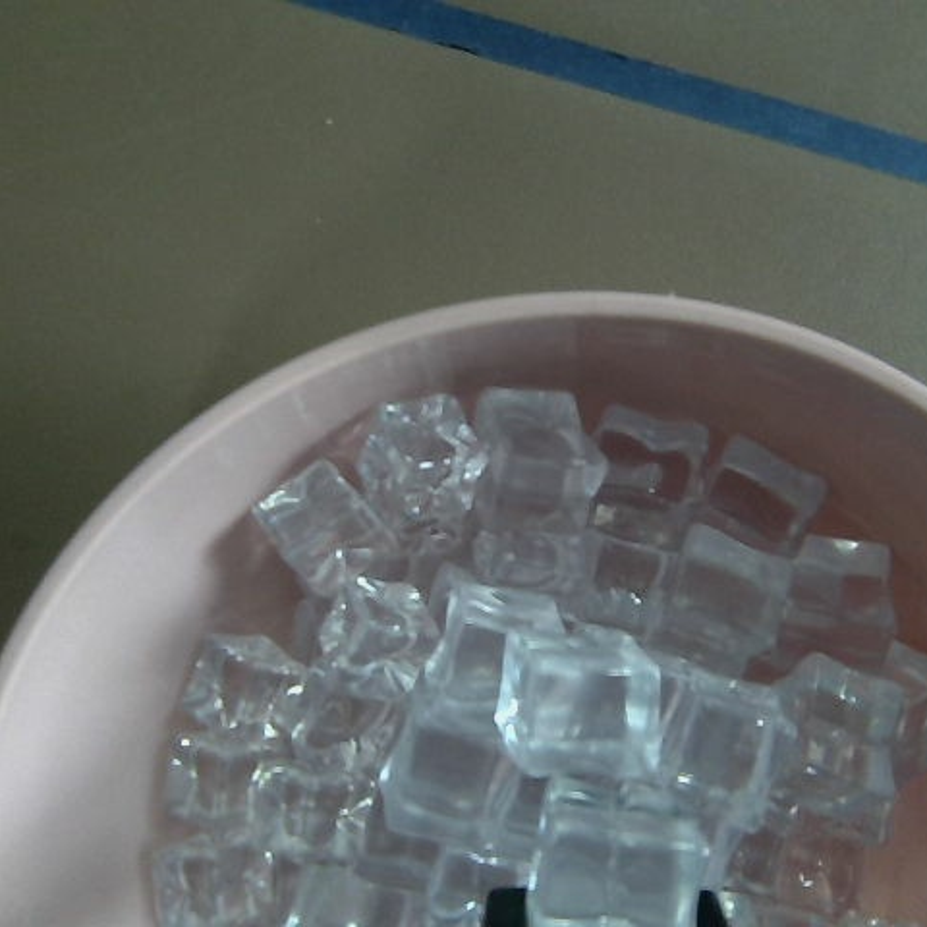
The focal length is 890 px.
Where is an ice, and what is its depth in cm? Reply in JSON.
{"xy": [582, 694], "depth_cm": 16.9}
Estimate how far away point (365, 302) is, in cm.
22.9
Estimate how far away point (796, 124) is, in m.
0.227
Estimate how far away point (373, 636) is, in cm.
18.5
